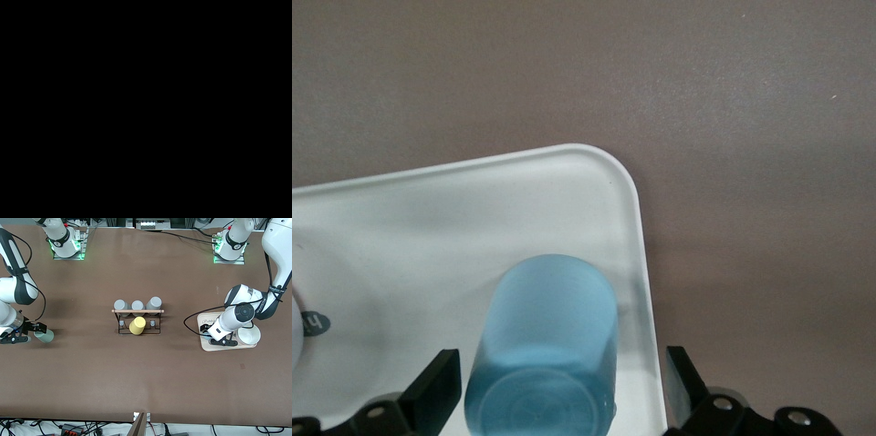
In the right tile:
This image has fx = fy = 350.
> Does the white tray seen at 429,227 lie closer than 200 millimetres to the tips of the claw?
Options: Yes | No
Yes
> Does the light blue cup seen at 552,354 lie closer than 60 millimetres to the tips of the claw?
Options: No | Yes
Yes
